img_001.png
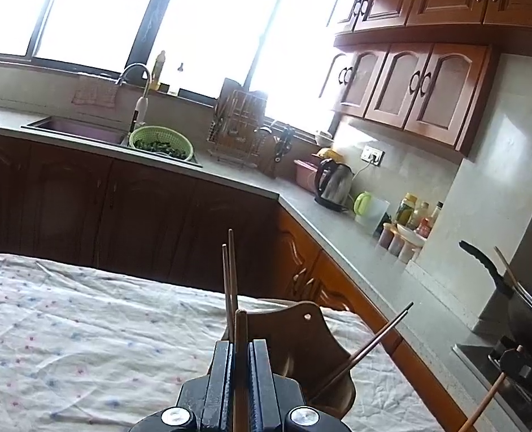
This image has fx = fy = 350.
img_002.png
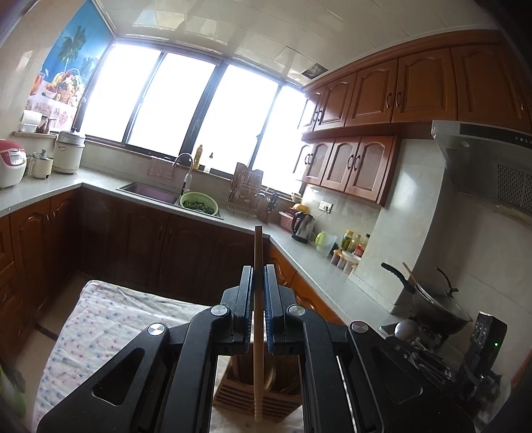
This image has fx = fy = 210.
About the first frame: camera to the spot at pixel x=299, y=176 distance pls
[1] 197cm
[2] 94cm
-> 1
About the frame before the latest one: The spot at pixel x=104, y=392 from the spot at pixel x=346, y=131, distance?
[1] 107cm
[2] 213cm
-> 2
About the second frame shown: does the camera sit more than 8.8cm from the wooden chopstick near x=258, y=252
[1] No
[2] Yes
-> 2
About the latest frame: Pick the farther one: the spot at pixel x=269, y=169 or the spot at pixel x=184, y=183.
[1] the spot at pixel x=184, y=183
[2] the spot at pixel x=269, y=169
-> 2
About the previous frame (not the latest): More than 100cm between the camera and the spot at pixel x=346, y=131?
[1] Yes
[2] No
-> 1
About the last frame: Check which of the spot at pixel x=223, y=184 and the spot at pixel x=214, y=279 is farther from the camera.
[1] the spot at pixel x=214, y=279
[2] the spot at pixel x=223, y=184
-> 2
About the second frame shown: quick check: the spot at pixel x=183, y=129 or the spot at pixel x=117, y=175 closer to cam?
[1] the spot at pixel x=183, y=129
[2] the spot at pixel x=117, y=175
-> 2
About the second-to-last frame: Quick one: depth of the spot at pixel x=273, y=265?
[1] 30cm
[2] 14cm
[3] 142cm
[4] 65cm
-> 3
